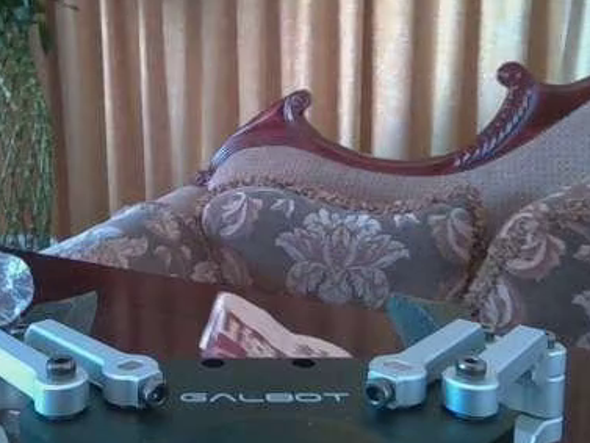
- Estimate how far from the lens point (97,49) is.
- 2.5 m
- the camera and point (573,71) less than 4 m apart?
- yes
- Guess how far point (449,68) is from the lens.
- 2.1 m
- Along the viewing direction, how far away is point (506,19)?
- 2.0 m
